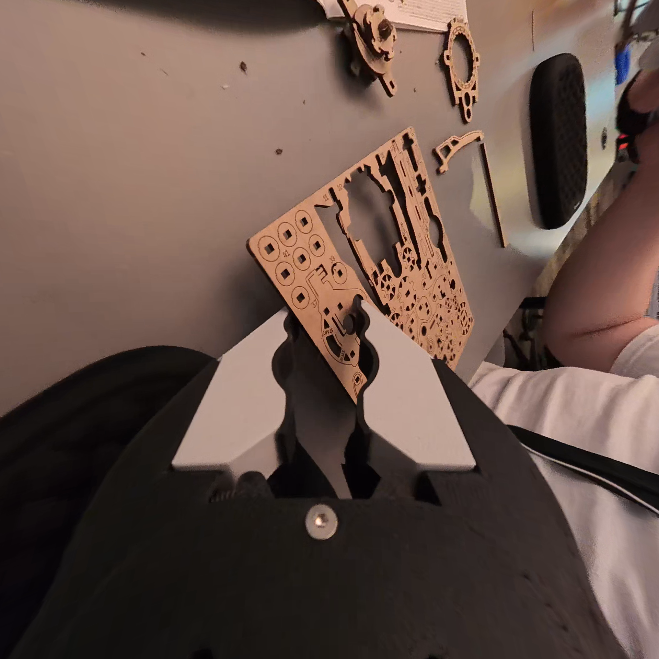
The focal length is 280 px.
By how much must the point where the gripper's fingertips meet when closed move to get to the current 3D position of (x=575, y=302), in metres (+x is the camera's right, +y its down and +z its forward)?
(0.313, -0.020, 0.198)

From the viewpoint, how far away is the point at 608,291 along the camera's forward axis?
1.057ft

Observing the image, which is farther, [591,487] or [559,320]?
[559,320]

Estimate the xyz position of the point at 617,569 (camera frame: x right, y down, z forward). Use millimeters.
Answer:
(209, 174, 201)

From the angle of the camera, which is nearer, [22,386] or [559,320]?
[22,386]

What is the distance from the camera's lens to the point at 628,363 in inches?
12.50

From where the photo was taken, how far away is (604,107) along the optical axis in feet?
1.523

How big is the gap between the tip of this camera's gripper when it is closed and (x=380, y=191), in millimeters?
92

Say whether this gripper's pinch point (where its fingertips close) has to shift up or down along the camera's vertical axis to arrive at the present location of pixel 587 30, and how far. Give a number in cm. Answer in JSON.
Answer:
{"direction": "up", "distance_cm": 39.3}

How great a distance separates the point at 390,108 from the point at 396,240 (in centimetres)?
8.5

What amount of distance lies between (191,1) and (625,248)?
0.415 meters

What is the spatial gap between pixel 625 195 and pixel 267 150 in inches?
14.68

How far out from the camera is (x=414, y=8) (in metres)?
0.184

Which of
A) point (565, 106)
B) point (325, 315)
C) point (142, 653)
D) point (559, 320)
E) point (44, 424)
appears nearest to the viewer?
point (142, 653)

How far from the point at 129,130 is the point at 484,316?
1.010 ft

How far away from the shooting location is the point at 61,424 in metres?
0.091

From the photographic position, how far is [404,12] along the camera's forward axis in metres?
0.178

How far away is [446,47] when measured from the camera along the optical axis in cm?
20.7

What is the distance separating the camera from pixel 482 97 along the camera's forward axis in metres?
0.246

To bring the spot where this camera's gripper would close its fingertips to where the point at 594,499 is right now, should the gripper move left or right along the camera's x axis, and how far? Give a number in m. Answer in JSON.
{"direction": "right", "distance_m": 0.216}

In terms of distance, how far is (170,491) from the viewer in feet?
0.193

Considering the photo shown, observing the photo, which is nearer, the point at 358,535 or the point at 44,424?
the point at 358,535

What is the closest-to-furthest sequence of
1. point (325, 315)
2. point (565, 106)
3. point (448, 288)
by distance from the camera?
point (325, 315) → point (448, 288) → point (565, 106)

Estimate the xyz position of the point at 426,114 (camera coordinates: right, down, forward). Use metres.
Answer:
(0.072, -0.160, 0.205)

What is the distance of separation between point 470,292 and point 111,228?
27.3 centimetres

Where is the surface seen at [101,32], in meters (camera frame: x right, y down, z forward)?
(-0.082, -0.106, 0.099)

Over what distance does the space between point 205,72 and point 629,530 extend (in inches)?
15.53
